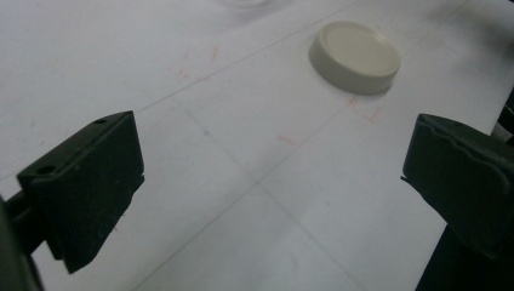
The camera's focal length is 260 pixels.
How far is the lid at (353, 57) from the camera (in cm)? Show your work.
Real size: about 7.8 cm
Edges: (315, 38), (393, 77)
Apparent size = sqrt((393 - 315)^2 + (77 - 38)^2) = 87 px
Depth = focal length * real size / apparent size = 260 * 7.8 / 87 = 23.3 cm
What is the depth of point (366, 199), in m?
0.179
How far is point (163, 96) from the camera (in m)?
0.193
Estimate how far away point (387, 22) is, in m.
0.319
